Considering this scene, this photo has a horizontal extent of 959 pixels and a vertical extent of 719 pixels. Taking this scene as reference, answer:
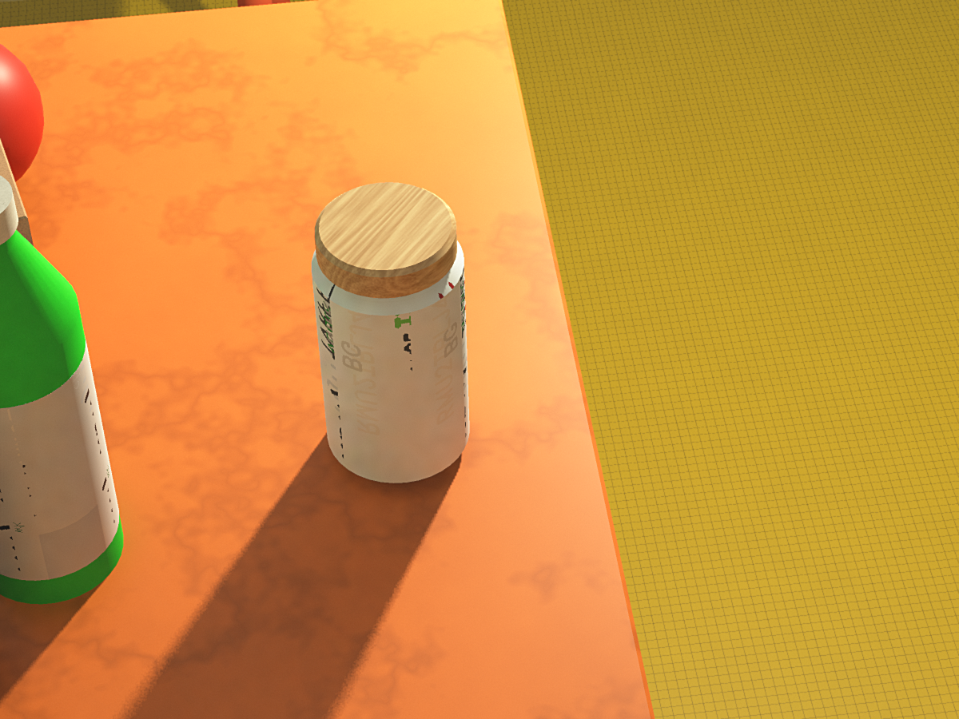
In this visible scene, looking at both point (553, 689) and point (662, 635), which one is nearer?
point (553, 689)

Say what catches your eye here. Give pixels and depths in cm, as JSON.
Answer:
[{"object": "jar", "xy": [391, 331], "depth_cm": 91.5}]

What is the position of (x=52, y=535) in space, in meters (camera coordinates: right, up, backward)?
(-0.168, -0.069, -0.915)

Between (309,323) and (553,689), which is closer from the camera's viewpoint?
(553,689)

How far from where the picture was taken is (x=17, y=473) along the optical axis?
88.7 centimetres

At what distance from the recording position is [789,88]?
245.1 centimetres

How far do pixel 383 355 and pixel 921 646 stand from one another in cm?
110.3

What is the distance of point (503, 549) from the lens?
0.958m

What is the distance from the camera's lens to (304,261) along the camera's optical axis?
1085 mm

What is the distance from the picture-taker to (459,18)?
47.91 inches

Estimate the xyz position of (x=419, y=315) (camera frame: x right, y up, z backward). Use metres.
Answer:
(-0.024, 0.017, -0.912)

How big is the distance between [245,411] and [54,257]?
0.141 metres

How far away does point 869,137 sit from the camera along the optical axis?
2392 millimetres

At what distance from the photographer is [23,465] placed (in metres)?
0.884

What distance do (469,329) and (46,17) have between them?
1630mm

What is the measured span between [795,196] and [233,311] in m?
1.344

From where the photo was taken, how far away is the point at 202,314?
1.061 m

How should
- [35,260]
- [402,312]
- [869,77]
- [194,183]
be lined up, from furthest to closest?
[869,77] > [194,183] > [402,312] > [35,260]
